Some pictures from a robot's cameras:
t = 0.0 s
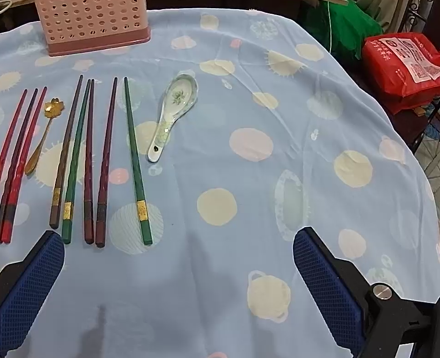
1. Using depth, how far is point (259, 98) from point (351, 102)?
About 12.3 centimetres.
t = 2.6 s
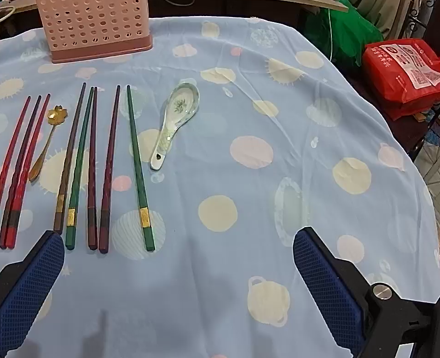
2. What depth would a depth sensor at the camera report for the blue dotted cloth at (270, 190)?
About 27.3 centimetres.
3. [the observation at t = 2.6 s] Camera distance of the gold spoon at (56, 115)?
About 31.0 centimetres.
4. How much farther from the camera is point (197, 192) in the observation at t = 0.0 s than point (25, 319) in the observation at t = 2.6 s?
18.8 centimetres.
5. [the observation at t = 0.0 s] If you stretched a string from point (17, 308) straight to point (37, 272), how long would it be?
About 1.7 centimetres.
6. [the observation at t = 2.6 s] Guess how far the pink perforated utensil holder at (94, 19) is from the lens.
About 37.0 centimetres.
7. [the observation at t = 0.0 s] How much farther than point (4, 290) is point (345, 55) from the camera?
About 86.5 centimetres.
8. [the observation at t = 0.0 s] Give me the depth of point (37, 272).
About 7.9 centimetres.
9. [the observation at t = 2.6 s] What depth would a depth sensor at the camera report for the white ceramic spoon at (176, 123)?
About 32.3 centimetres.
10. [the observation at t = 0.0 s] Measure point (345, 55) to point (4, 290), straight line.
About 113.3 centimetres.
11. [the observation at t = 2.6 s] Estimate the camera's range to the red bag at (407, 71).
About 80.6 centimetres.
